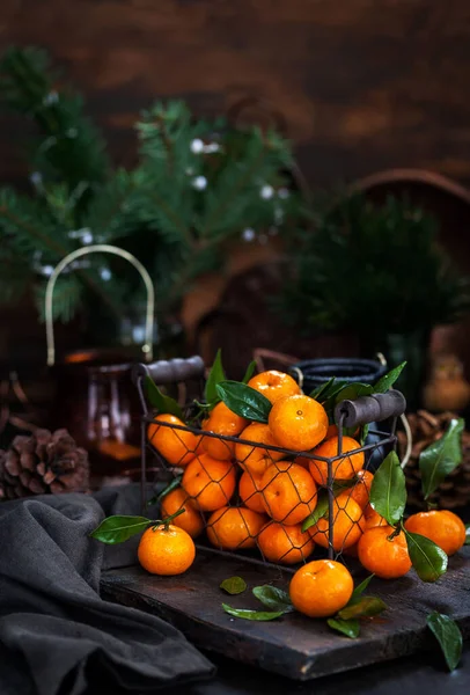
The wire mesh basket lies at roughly 1.35 meters from the camera.
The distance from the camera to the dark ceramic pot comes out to 1.51 meters.
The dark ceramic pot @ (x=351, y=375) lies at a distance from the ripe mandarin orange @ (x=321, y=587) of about 0.33 meters.
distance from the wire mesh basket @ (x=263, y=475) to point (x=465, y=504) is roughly 0.32 meters
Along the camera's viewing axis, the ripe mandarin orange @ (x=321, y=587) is 1.23 meters out.
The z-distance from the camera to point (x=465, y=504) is 1.58 meters.
